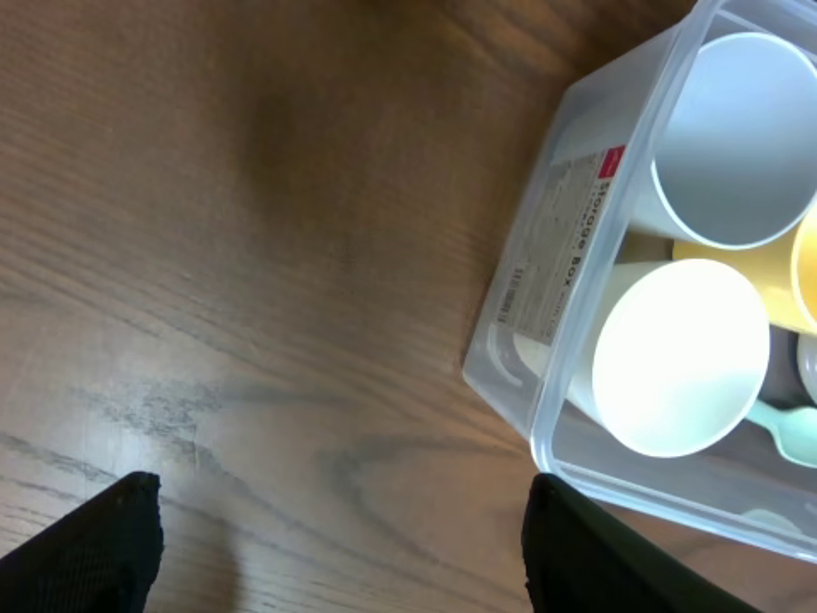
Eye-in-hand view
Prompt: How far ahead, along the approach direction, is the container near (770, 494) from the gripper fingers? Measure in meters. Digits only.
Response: 0.176

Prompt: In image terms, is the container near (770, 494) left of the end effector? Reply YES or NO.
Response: NO.

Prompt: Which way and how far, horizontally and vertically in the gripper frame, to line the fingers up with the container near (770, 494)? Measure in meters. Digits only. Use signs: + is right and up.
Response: [0.262, -0.172]

